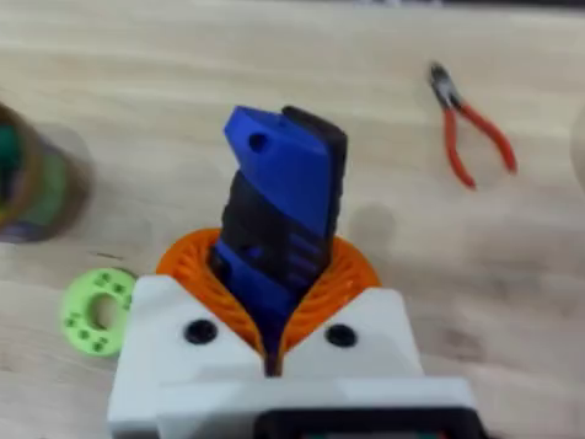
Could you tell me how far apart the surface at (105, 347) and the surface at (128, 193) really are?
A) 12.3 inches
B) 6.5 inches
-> B) 6.5 inches
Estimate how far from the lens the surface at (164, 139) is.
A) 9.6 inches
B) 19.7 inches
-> B) 19.7 inches
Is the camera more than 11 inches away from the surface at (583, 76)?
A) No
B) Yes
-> B) Yes
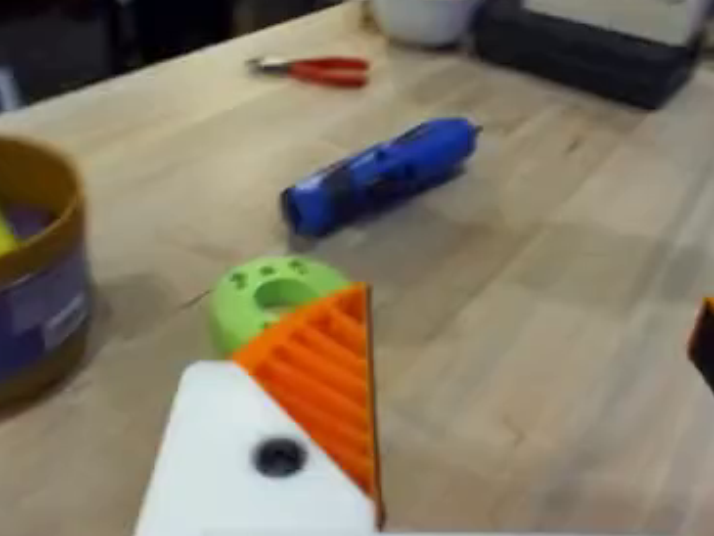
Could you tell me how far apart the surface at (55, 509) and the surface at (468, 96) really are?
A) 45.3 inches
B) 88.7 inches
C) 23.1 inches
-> C) 23.1 inches
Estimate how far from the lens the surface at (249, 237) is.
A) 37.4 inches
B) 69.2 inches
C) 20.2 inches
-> C) 20.2 inches
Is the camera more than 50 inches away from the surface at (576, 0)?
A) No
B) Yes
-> A) No
